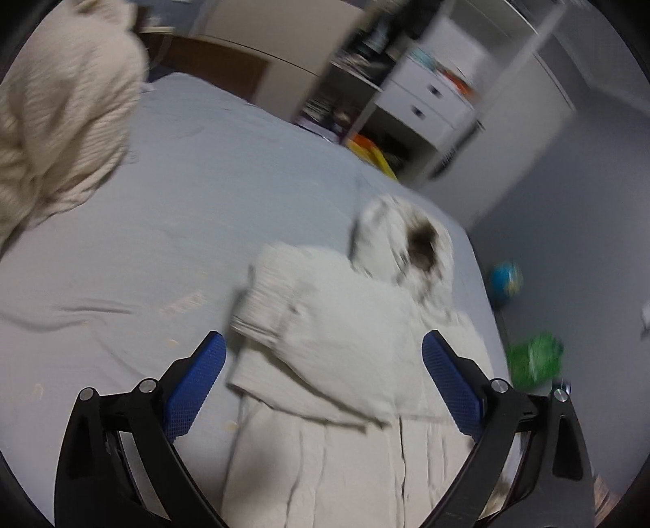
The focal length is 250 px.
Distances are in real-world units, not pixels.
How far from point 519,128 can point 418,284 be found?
234.6 cm

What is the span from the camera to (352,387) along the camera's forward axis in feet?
0.742

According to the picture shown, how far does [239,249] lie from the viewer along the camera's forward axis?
0.399 meters

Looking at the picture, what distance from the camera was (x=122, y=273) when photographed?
0.856 feet

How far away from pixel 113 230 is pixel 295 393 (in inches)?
14.29

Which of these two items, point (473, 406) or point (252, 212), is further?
point (252, 212)

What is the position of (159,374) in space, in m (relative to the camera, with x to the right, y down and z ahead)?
(-0.186, 0.121, 0.217)

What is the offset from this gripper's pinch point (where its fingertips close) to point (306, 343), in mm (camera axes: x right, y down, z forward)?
(-18, 39, 100)

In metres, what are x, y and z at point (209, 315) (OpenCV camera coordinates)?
(-0.152, 0.064, 0.300)

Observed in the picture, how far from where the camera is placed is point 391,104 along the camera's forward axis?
4.185 feet

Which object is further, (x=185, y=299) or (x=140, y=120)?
(x=140, y=120)

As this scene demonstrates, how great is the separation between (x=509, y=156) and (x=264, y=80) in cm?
222.3

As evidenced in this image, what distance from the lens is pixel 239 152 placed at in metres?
0.581

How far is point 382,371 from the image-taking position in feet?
0.804

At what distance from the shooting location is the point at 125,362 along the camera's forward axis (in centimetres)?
20.0

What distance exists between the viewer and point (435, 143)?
1.387 metres

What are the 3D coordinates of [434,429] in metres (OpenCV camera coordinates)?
(0.183, 0.274, 0.326)

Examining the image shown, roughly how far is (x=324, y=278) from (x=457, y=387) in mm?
216

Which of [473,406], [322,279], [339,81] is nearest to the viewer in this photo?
[473,406]

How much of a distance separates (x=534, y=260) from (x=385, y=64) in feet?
5.937

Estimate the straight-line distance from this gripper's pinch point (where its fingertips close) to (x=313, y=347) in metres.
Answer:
0.109

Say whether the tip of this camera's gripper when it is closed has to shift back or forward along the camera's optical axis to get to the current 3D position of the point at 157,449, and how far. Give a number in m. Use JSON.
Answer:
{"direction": "back", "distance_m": 0.091}

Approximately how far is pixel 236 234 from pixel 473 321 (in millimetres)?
680

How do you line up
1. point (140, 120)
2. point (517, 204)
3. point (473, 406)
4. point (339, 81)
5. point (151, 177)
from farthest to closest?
point (517, 204), point (339, 81), point (140, 120), point (151, 177), point (473, 406)

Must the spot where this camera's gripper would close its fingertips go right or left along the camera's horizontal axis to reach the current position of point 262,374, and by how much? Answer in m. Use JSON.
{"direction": "left", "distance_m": 0.069}

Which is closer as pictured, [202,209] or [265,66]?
[202,209]

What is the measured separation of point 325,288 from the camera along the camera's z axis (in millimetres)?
276
